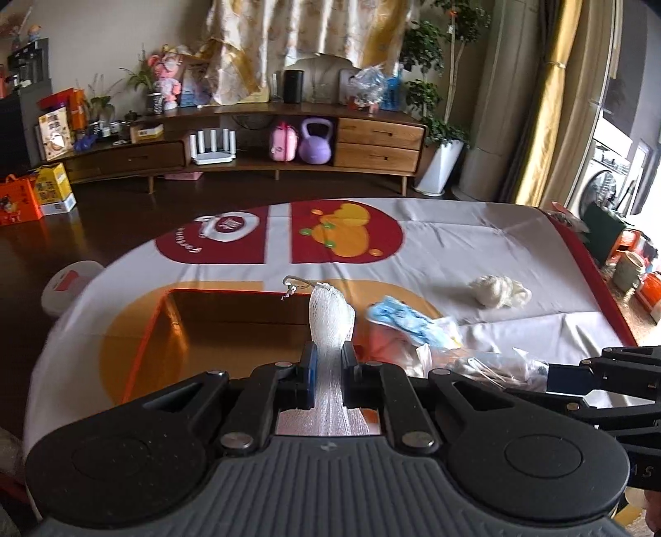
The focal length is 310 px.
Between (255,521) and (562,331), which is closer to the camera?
(255,521)

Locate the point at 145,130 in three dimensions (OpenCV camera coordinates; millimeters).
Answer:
(-1026, -816, 1388)

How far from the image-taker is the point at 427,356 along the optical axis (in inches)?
12.07

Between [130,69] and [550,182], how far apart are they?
107.41 inches

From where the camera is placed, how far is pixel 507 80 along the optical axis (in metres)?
1.33

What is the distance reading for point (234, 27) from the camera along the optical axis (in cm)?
121.9

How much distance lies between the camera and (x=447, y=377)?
9.1cm

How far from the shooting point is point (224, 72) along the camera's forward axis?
140.5 cm

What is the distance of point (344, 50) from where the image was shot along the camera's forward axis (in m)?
1.39

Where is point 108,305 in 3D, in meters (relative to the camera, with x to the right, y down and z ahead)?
(-0.318, 0.043, 0.367)

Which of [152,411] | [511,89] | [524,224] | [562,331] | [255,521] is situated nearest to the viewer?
[255,521]

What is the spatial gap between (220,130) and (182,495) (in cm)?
189.7

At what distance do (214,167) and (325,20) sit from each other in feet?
3.50

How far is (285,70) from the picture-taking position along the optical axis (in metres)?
1.52

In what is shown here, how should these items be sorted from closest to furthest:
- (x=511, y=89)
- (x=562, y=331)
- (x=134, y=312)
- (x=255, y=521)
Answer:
(x=255, y=521)
(x=134, y=312)
(x=562, y=331)
(x=511, y=89)

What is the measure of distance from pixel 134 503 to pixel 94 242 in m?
1.69

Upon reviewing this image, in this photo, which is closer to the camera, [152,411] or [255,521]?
[255,521]

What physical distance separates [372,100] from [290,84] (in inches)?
19.30

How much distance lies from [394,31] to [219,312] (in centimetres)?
185.6

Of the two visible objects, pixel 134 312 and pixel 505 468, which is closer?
pixel 505 468

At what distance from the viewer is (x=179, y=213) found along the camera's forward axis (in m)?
1.48

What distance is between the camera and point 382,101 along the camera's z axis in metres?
1.71

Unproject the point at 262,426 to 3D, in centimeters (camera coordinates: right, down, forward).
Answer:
(-1.5, 3.4, 6.3)
